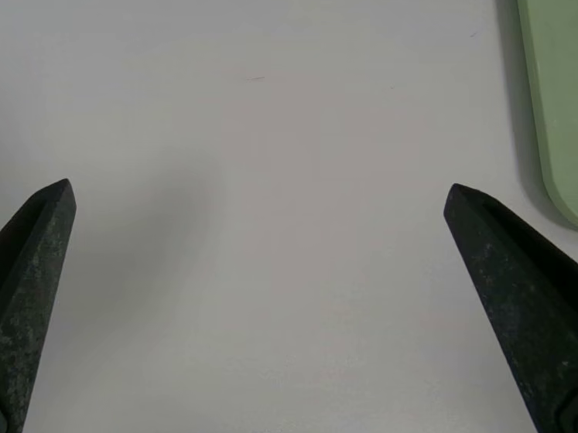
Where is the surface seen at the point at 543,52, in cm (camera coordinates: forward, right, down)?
(29.5, 13.9, -9.0)

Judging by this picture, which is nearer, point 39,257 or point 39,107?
point 39,257

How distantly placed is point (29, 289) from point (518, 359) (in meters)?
0.09

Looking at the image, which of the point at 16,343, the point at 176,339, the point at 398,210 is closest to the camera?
the point at 16,343

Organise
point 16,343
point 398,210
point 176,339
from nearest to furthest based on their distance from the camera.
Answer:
point 16,343
point 176,339
point 398,210

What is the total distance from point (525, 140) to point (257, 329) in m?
0.18

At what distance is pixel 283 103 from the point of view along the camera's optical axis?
270 mm

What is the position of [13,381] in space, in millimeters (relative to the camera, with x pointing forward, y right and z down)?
(77, -46, 28)

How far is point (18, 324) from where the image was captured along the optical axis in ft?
0.26

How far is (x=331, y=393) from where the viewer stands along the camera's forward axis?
0.25m

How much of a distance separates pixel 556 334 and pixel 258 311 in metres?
0.17

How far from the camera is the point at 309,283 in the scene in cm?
25.4

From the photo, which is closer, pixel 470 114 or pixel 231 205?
pixel 231 205

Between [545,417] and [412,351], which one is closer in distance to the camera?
[545,417]

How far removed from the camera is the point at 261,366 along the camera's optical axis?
0.799ft

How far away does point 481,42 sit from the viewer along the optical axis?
0.963ft

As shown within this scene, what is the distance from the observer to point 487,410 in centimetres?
25.6

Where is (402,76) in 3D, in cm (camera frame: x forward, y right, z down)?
(28.3, 6.1, -7.6)

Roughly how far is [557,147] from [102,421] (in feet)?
0.89

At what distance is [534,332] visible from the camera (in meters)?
0.09

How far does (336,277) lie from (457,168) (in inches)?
3.47

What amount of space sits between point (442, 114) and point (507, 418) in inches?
6.18

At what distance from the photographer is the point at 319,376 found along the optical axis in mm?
247
